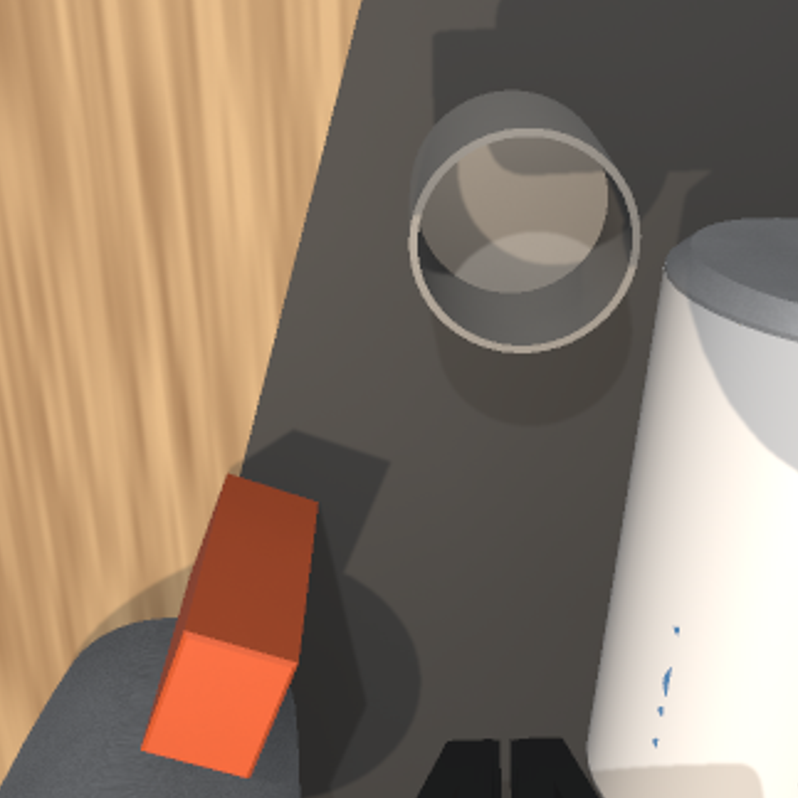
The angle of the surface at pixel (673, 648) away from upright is 39 degrees.
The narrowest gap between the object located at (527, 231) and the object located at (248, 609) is 6.1 centimetres.
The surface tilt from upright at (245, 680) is 90 degrees.
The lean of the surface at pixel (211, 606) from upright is 0 degrees.
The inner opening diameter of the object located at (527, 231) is 3.8 centimetres.
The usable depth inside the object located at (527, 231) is 2.8 centimetres.
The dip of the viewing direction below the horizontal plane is 66 degrees.
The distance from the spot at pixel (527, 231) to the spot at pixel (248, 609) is 9.1 centimetres.
